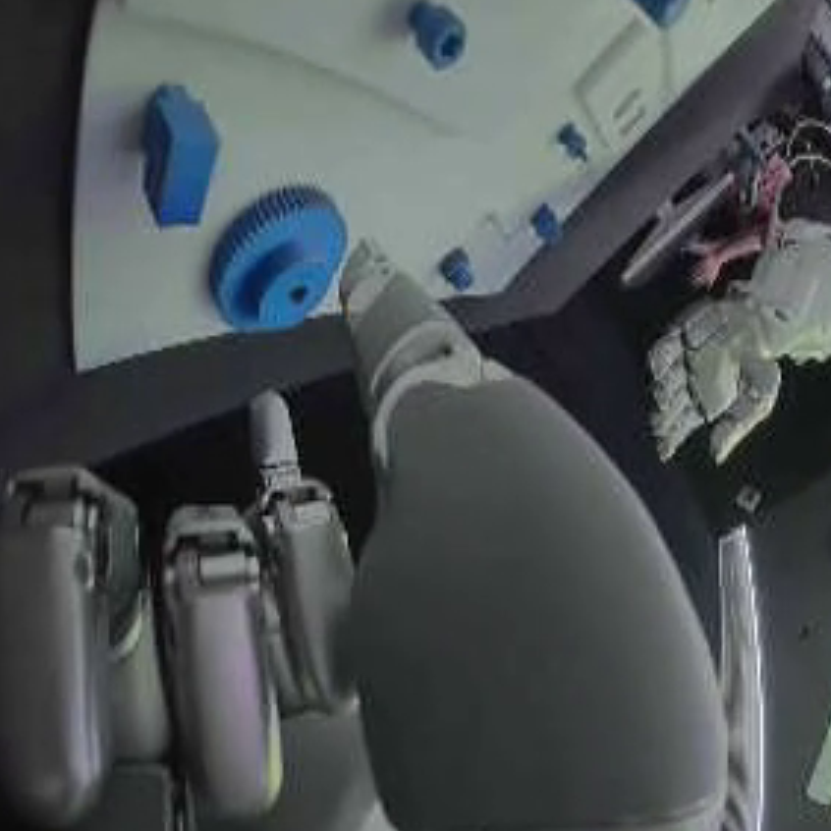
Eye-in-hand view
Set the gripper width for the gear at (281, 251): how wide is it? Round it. roughly 6 centimetres
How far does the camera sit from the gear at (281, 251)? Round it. Depth: 14 centimetres.
